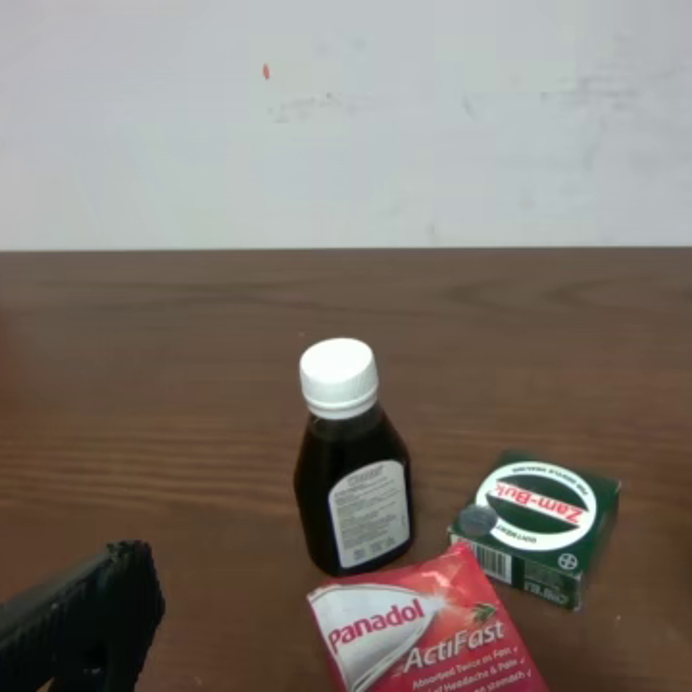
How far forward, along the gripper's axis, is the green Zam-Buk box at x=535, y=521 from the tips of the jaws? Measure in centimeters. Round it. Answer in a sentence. Along the gripper's pointing direction, the green Zam-Buk box at x=535, y=521 lies ahead of the fingertips by 15 cm.
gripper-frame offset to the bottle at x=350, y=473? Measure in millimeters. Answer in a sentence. The TCP reaches the bottle at x=350, y=473 after a tool-frame translation of 37 mm to the left, 88 mm down and 138 mm forward.
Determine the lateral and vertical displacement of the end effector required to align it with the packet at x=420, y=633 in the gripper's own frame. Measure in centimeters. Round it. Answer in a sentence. The sideways and vertical offset from the gripper's axis to the packet at x=420, y=633 is 1 cm to the left and 12 cm down.
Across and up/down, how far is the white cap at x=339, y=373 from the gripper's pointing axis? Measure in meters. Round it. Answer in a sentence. The sideways and vertical offset from the gripper's axis to the white cap at x=339, y=373 is 0.04 m to the left and 0.04 m down.
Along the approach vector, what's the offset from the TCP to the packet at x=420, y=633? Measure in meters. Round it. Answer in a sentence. Depth-wise, along the approach, the packet at x=420, y=633 lies in front of the fingers by 0.09 m.
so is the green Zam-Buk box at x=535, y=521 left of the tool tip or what no
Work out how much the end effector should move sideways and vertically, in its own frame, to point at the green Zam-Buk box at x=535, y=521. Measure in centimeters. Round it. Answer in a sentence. In the gripper frame, pointing the fingers straight at the green Zam-Buk box at x=535, y=521 calls for a shift of 4 cm to the right and 12 cm down.
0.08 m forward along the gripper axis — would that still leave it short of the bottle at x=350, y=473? yes
